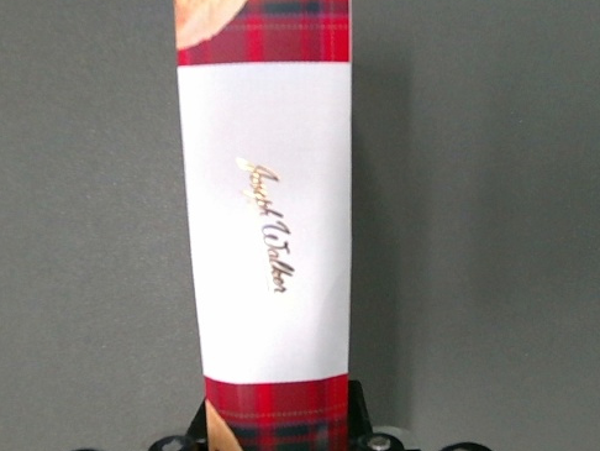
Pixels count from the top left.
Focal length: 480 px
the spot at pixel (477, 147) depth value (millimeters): 187
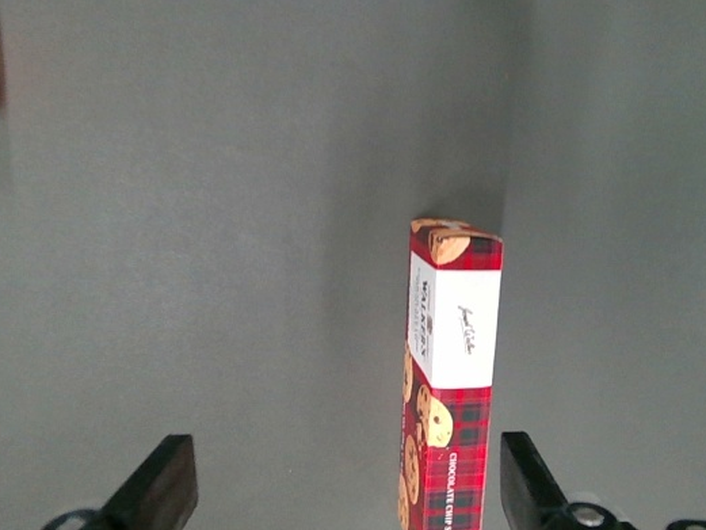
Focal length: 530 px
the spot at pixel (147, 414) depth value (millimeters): 388
